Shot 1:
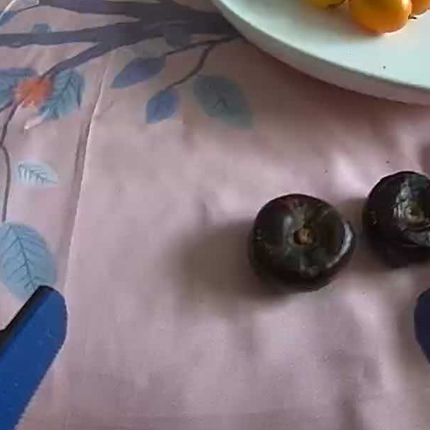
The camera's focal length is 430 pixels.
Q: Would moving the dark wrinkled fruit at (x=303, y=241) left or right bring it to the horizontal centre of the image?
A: left
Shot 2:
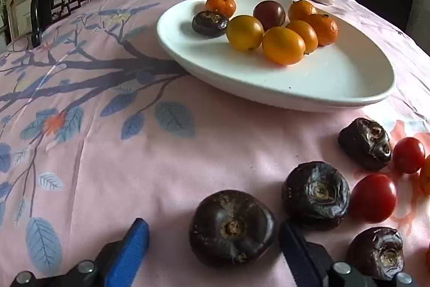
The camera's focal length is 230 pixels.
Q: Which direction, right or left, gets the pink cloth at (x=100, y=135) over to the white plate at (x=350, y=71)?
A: right
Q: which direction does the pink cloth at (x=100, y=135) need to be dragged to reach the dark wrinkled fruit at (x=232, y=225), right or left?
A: right
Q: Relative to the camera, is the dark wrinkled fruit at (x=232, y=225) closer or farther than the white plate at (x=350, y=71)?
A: closer
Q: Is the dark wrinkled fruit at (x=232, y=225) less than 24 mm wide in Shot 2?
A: no
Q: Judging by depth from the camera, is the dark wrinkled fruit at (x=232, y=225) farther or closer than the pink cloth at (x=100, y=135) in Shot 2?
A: closer
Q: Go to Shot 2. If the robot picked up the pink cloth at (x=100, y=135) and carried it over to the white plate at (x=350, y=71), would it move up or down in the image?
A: up
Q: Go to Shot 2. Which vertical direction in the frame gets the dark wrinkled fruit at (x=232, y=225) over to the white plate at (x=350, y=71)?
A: up
